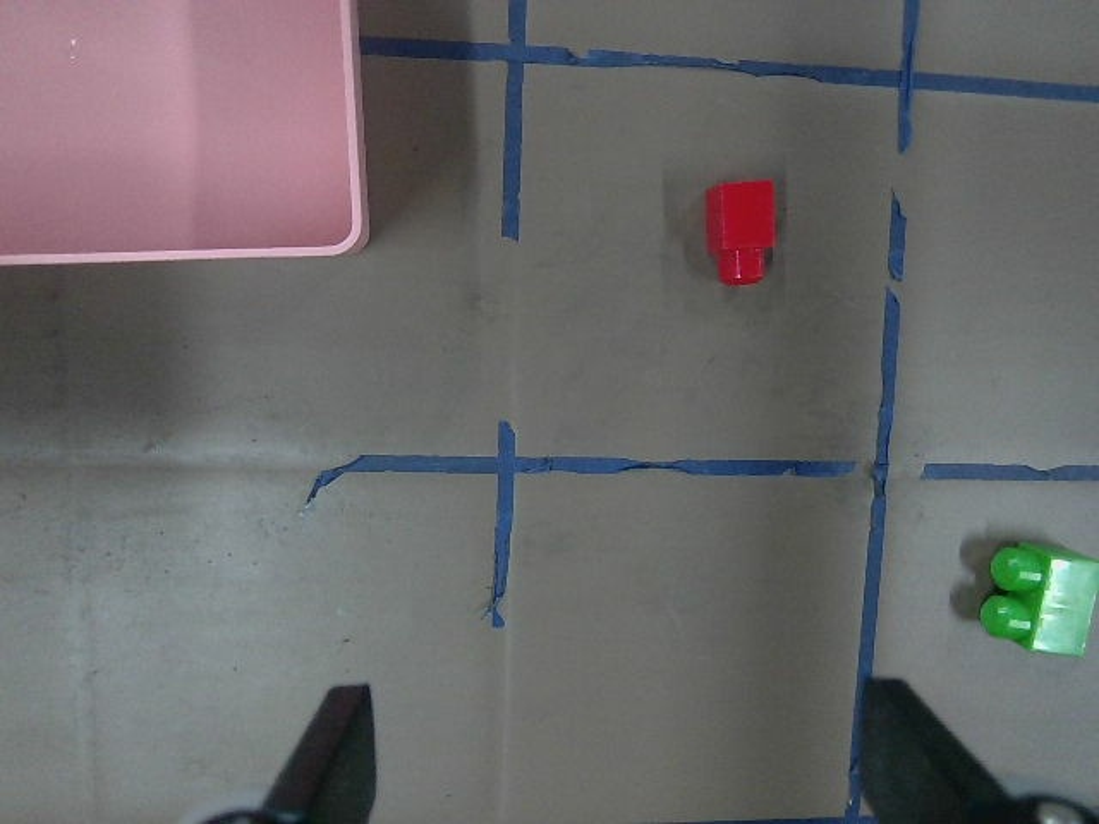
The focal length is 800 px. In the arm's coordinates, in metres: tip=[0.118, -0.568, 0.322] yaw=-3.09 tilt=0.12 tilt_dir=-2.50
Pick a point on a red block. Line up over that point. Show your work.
Red block: pixel (739, 229)
Spot straight below the gripper: (521, 484)
Gap right in the picture ≈ 0.123 m
Gap up in the picture ≈ 0.146 m
Picture right, in the arm's axes = (cos(yaw), sin(yaw)) = (cos(-3.09), sin(-3.09)) = (-0.999, -0.052)
Picture up, in the arm's axes = (-sin(yaw), cos(yaw)) = (0.052, -0.999)
Move = gap right * picture right + gap up * picture up = 0.123 * (-0.999, -0.052) + 0.146 * (0.052, -0.999) = (-0.115, -0.152) m
Target = tip + move = (0.118, -0.568) + (-0.115, -0.152) = (0.003, -0.720) m
Length of the move = sqrt((-0.115)^2 + (-0.152)^2) = 0.191 m
Already lined up (within 0.02 m)? 0.191 >= 0.02, so no
